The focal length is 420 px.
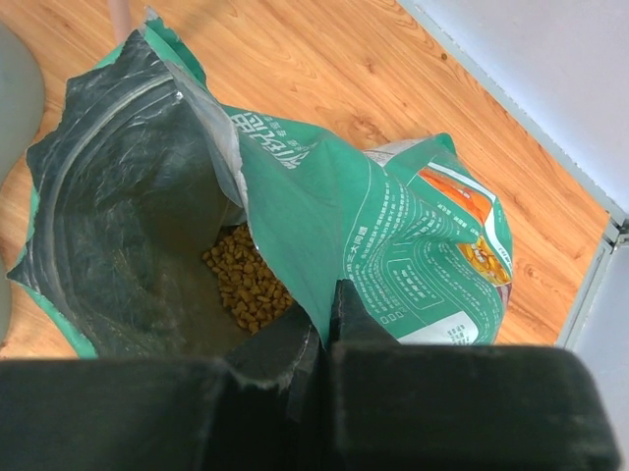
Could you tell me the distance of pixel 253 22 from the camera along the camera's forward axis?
42.2cm

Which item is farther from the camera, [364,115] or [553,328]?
[553,328]

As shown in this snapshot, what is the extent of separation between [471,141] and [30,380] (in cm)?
52.4

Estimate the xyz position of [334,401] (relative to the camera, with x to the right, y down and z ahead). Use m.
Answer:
(0.002, 0.013, 0.032)

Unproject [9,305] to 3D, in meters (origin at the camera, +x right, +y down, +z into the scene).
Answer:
(-0.235, 0.054, 0.344)

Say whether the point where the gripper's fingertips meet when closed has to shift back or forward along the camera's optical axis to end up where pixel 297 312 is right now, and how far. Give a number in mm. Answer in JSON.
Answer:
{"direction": "back", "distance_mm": 40}

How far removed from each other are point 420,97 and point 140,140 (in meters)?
0.392

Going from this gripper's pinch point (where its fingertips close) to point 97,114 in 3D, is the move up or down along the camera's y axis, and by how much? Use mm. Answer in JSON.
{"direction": "up", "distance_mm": 57}

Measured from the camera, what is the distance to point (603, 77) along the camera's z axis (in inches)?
17.24

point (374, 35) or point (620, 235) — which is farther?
point (620, 235)

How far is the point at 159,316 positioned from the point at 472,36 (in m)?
0.492

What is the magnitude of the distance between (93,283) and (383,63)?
40.5 centimetres

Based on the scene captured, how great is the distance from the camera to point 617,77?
0.429 m

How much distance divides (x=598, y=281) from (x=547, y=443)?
2.276 feet

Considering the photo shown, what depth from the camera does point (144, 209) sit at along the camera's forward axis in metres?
0.172

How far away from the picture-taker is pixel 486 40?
48.7 centimetres

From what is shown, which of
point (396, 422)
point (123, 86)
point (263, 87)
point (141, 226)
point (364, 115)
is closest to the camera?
point (396, 422)

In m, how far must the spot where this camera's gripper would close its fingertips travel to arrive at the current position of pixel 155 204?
0.080

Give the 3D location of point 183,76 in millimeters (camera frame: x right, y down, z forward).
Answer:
(-40, -49, 132)

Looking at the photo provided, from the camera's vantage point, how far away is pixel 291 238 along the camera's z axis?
0.116 meters

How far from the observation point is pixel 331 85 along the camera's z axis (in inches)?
17.48

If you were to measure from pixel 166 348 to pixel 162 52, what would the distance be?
0.337ft

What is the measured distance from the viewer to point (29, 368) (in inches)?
1.42

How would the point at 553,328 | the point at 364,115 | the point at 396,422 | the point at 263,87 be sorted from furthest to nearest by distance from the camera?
the point at 553,328 > the point at 364,115 > the point at 263,87 > the point at 396,422

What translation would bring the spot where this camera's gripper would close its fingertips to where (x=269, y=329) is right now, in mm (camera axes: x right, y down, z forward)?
(-17, 5, -51)

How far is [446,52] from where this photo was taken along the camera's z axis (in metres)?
0.495

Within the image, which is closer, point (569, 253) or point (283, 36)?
point (283, 36)
